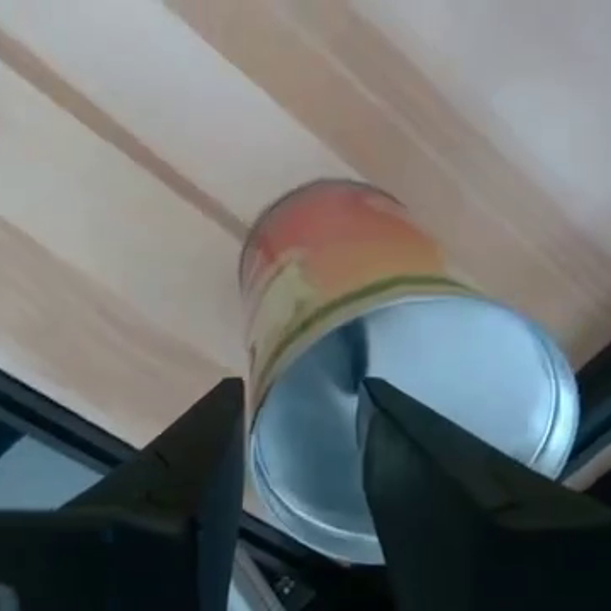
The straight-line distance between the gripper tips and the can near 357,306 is 2.2 cm.
